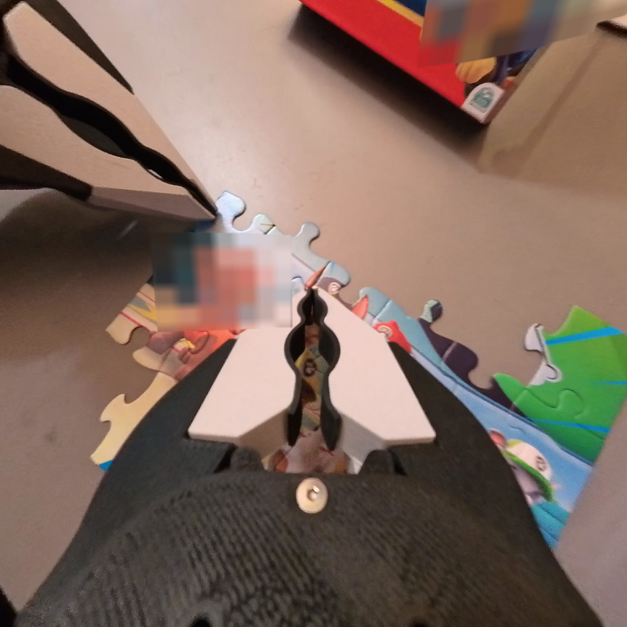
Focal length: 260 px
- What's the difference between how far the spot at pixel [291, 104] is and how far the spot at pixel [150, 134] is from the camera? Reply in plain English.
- Approximately 0.055 m.
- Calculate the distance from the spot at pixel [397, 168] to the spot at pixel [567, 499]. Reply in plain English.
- approx 0.212 m
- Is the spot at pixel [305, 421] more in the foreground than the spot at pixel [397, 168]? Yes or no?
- yes
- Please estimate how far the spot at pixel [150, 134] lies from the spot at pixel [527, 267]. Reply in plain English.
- Around 0.227 m.
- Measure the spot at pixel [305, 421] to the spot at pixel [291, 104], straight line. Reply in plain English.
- About 0.219 m apart.
